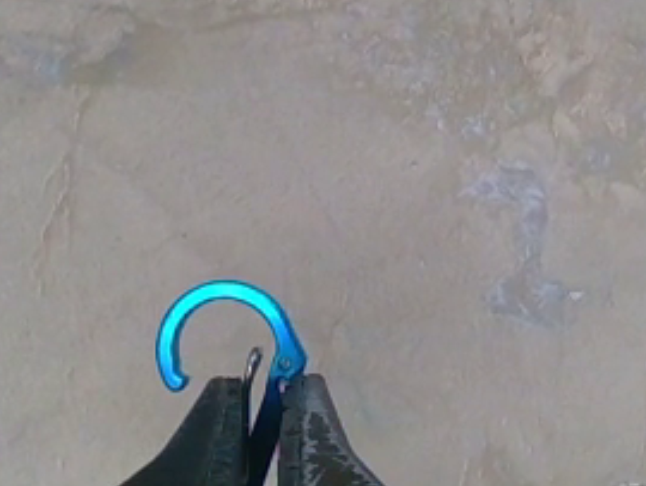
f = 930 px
Seen from the camera, which is farther off, the spot at <70, 333> or the spot at <223, 436>?

The spot at <70, 333>

Roughly how far is the spot at <223, 436> from the spot at <218, 271> in the actual scene (cm)?

About 16.6 centimeters

At what distance from the camera does the spot at <144, 84> appear (cm)?

About 28.0 centimeters

please estimate depth for the spot at <484, 154>
(Unit: cm)

About 31.6 centimeters

Tell me the distance from the viewpoint to the spot at <352, 17>. (Unit: cm)

About 30.8 centimeters

What distance separates the spot at <427, 336> from the camera (cm)?

About 29.7 centimeters

How far is the spot at <218, 271> from where the picture was taken (cm)?

About 27.8 centimeters

